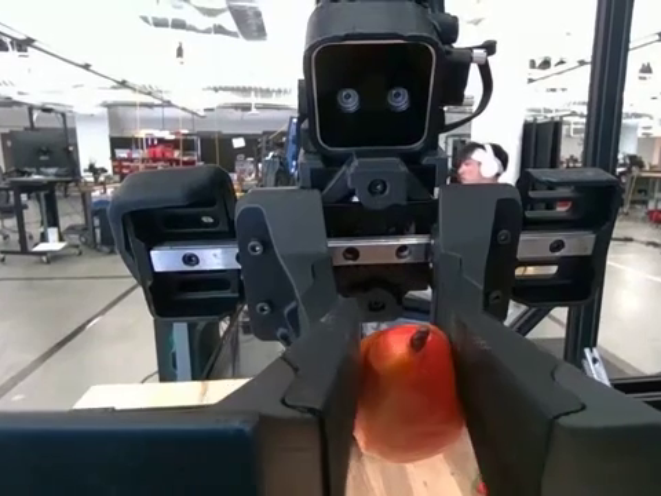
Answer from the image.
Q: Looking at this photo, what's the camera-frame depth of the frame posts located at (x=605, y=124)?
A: 0.56m
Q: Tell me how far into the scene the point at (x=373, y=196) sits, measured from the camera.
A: 0.17m
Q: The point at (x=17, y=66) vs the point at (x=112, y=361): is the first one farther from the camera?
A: yes
